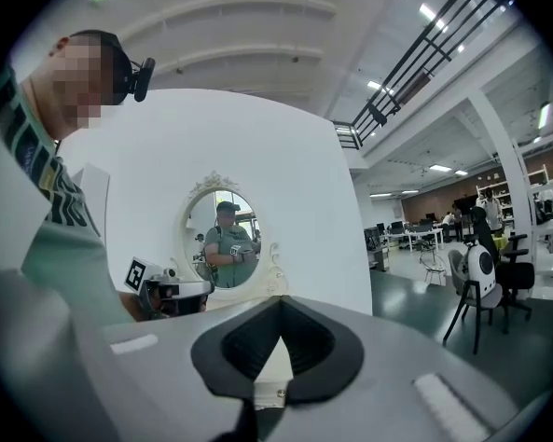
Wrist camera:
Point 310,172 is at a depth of 84.6 cm.
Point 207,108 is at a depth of 84.5 cm.
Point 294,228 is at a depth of 76.7 cm.
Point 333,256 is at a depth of 77.6 cm.
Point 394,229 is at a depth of 441.9 cm.
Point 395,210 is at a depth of 463.1 cm.
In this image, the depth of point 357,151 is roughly 267.9 cm.
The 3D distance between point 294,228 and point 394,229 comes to 572.2 cm.
